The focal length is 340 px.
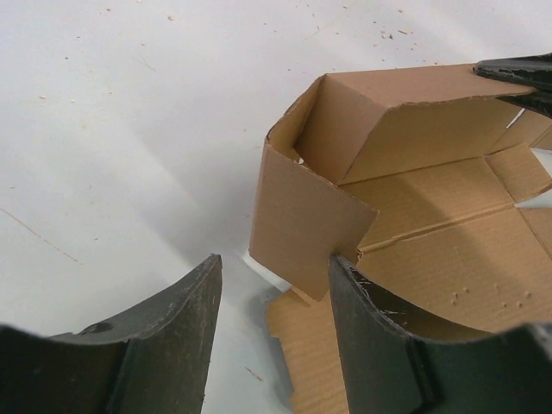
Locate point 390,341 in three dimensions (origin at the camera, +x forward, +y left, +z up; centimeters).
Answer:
(7.0, -2.4, -2.6)

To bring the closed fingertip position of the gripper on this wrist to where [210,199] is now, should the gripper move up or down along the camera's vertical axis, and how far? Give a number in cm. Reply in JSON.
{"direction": "up", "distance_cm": 2.8}

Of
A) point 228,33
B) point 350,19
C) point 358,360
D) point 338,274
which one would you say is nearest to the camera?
point 358,360

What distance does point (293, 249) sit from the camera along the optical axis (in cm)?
15.6

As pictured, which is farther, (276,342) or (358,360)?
(276,342)

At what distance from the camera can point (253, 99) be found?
258 mm

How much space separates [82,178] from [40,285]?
6.6cm

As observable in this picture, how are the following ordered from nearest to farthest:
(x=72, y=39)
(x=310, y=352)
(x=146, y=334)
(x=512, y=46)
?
(x=146, y=334) → (x=310, y=352) → (x=72, y=39) → (x=512, y=46)

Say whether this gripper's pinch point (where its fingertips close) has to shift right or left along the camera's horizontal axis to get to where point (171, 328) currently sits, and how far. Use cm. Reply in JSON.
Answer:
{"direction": "left", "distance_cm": 2.3}

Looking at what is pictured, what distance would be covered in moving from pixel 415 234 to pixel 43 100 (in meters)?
0.263

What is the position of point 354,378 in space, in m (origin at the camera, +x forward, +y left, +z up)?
(0.103, -0.024, -0.050)

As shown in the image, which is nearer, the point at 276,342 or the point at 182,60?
the point at 276,342

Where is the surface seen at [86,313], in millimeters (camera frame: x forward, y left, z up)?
(171, 96, -49)

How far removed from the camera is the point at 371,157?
21.7 cm

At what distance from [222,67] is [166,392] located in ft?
0.812

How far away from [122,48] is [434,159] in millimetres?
250

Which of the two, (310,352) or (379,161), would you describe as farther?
(379,161)

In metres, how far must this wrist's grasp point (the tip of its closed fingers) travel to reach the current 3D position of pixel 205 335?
0.047

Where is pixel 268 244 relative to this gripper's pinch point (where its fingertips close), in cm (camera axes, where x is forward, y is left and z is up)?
(1.2, 0.2, 0.4)

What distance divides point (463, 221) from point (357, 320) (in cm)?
17.9

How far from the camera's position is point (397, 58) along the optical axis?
320 millimetres

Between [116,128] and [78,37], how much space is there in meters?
0.091

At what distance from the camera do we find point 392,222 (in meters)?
0.226

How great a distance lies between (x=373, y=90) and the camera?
5.37 inches

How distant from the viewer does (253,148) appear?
237 mm

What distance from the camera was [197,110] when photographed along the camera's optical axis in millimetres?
242

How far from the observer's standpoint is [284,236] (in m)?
0.153
